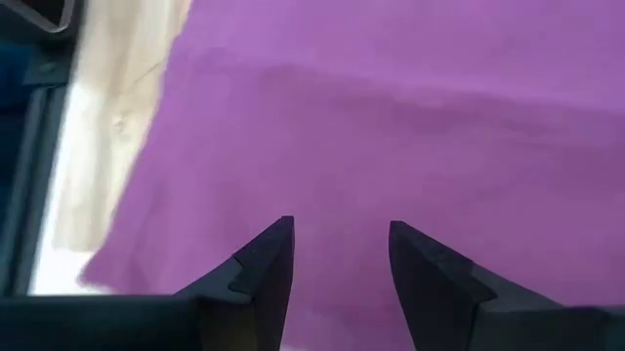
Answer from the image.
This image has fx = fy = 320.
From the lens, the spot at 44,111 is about 16.2 cm away.
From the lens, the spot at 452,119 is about 13.3 cm away.
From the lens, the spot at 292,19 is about 15.3 cm away.
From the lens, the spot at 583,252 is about 11.7 cm away.
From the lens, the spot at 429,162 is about 13.1 cm away.
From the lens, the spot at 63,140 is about 15.7 cm away.
